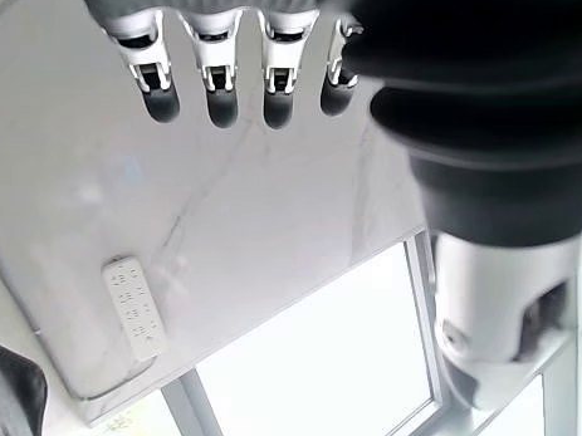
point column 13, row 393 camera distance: 17 inches
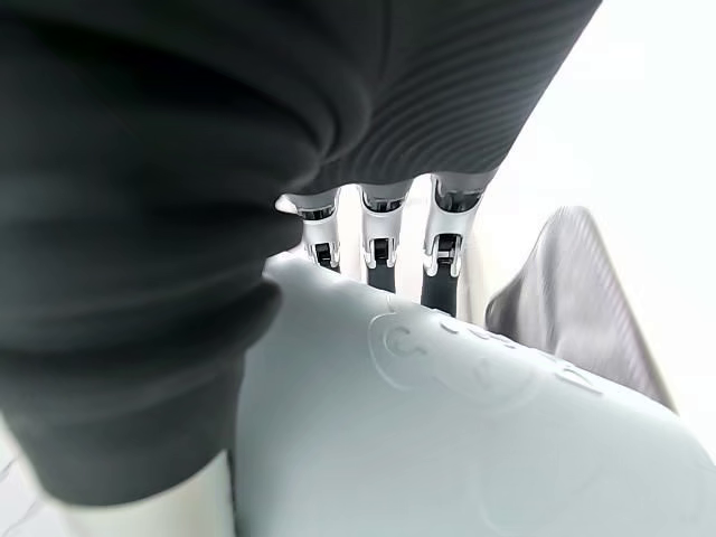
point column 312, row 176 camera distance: 3 inches
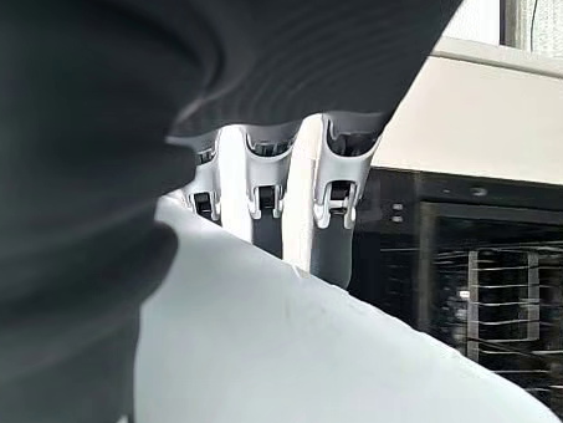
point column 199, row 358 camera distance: 3 inches
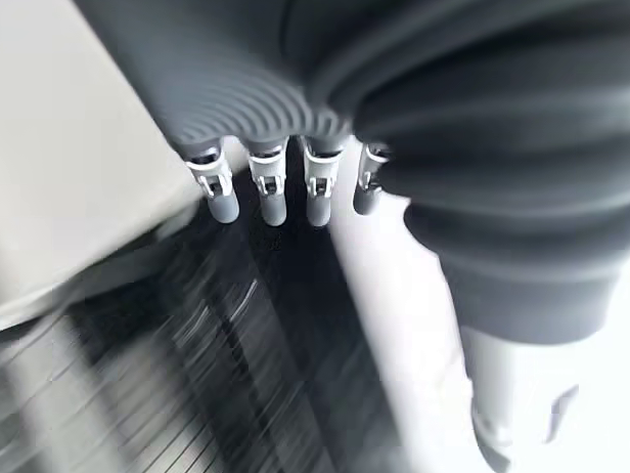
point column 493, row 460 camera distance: 8 inches
